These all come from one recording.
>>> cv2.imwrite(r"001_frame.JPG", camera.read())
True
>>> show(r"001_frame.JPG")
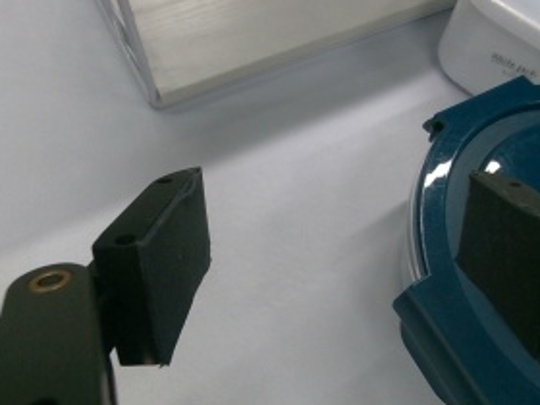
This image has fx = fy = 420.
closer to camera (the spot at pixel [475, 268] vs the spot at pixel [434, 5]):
The spot at pixel [475, 268]
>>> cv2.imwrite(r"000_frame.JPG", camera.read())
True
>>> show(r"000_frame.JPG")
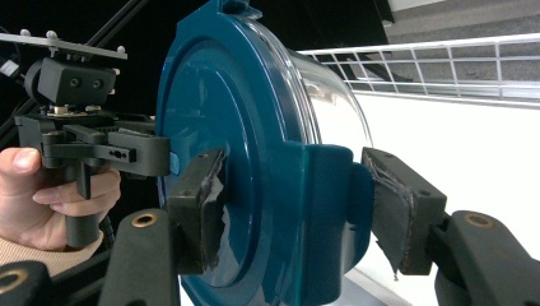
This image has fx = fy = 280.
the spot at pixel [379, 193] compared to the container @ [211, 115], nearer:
The spot at pixel [379, 193]
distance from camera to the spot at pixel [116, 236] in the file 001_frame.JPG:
8cm
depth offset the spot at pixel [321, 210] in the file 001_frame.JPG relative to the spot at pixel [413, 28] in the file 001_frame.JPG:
-7cm
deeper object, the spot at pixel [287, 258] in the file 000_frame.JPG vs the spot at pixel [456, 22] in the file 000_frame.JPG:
The spot at pixel [456, 22] in the file 000_frame.JPG
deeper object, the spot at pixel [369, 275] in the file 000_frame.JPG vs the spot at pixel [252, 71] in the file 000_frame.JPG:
The spot at pixel [369, 275] in the file 000_frame.JPG
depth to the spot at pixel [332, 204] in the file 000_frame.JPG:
7cm
